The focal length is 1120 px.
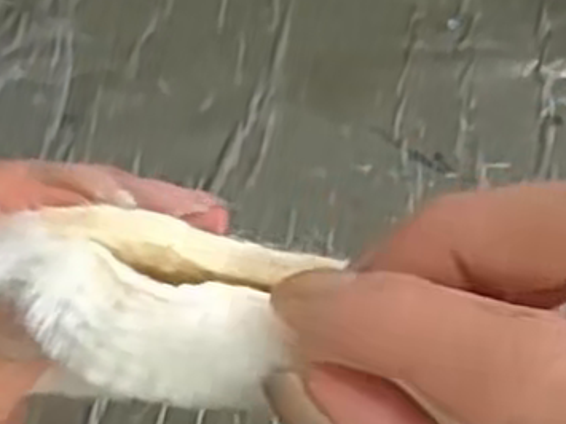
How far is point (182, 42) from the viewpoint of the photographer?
0.533 meters

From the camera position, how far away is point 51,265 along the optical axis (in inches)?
6.93

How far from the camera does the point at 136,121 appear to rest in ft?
1.704

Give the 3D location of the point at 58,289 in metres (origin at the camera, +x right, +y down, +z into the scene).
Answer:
(-0.033, 0.011, 0.175)

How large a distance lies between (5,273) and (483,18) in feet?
1.235

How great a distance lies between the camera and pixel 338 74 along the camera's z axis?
51.2cm

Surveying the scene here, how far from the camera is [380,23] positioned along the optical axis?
519mm

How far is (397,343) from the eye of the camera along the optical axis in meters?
0.163

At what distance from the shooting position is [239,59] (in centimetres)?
52.3

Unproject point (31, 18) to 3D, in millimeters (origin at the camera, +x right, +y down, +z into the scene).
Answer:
(-120, -94, 549)

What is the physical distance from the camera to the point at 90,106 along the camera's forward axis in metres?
0.526

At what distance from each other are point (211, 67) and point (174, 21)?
0.033 meters

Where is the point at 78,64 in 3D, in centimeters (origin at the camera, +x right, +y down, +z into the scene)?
(-9.5, -7.0, 53.6)

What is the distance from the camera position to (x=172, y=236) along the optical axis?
182 millimetres
